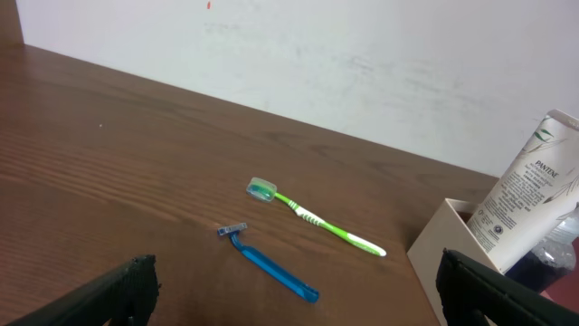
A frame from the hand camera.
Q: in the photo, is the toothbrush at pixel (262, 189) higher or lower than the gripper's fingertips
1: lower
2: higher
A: 2
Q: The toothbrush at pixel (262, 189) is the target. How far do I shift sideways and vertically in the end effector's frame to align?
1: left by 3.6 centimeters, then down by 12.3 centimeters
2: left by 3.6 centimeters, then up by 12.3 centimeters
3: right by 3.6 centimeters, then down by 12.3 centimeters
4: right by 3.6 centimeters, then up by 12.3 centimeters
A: 1
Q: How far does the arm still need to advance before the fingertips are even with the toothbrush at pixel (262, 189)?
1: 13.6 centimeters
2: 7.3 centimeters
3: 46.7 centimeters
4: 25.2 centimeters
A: 4
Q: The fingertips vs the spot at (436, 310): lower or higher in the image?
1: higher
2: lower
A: 1
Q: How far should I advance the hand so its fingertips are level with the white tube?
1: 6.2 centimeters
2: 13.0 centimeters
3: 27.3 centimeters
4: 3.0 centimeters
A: 2
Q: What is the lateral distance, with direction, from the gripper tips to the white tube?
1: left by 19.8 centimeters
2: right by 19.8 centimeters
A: 2
